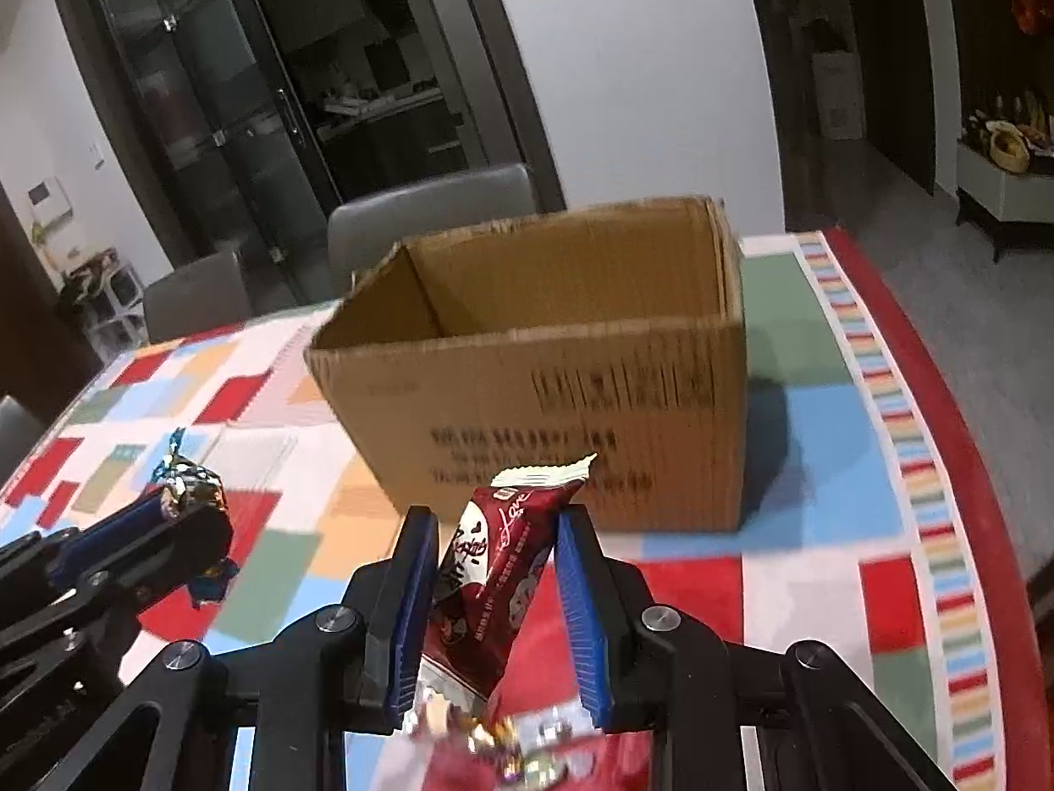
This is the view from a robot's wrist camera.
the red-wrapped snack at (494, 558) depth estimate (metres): 0.116
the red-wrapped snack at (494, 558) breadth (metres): 0.023
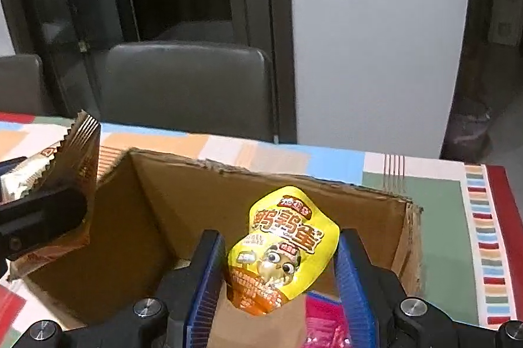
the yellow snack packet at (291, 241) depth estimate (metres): 0.113
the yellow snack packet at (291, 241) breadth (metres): 0.027
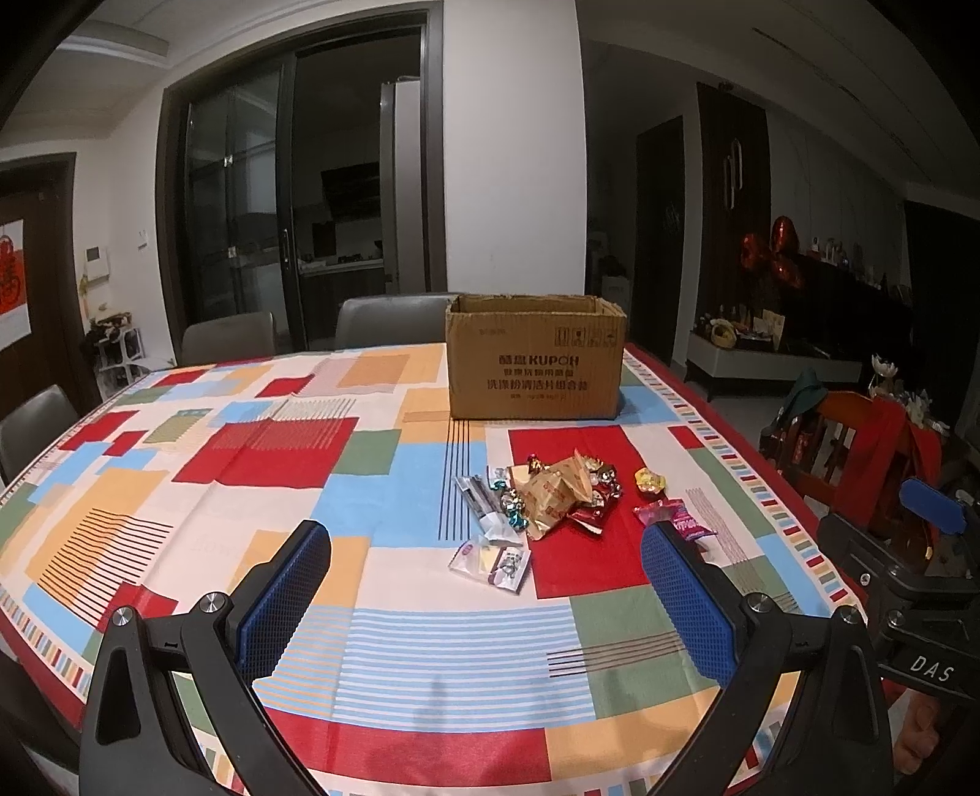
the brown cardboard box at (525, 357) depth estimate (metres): 0.476
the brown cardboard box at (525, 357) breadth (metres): 0.228
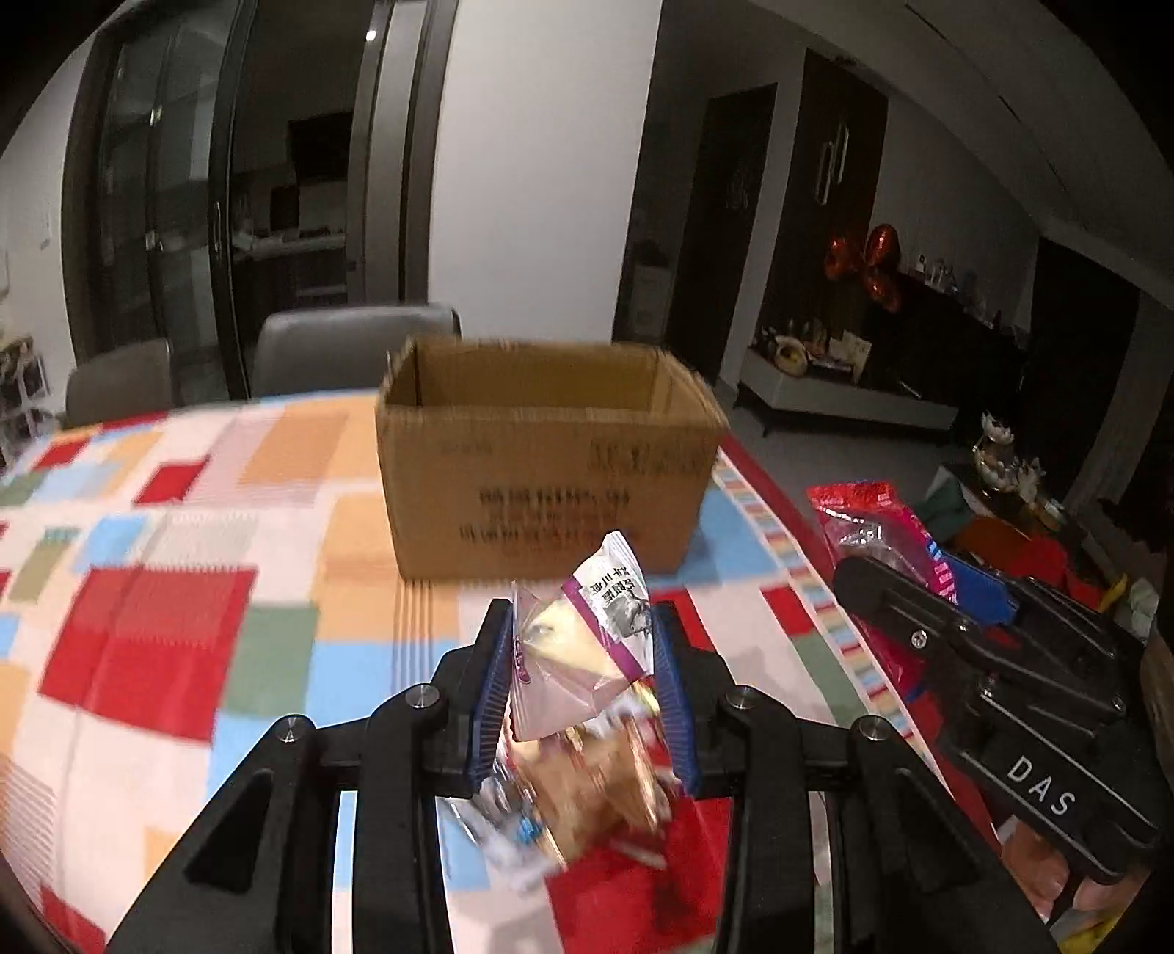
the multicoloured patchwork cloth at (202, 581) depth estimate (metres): 0.292
